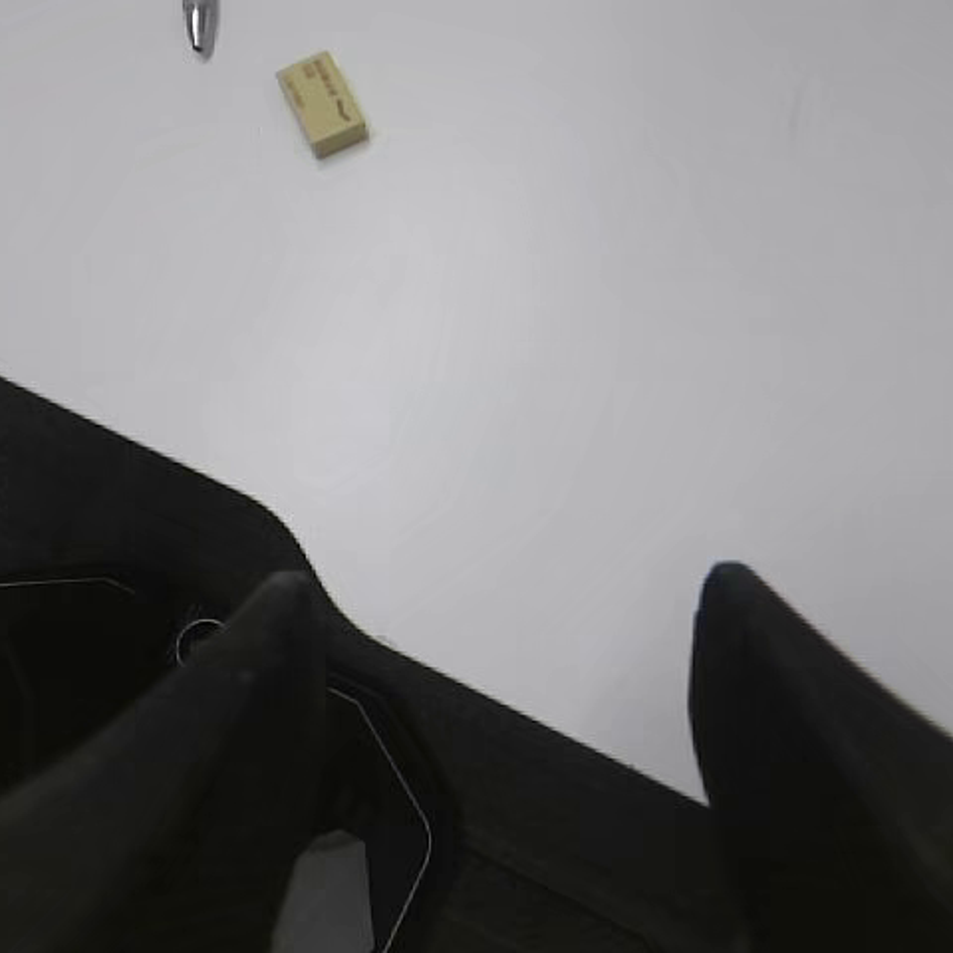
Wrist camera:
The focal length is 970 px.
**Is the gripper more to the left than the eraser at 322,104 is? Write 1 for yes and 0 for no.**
0

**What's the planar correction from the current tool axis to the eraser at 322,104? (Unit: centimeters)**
The sideways and vertical offset from the gripper's axis to the eraser at 322,104 is 6.2 cm left and 3.8 cm up.

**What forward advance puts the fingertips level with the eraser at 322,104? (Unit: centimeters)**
The approach depth from the fingertips to the eraser at 322,104 is about 26.7 cm.

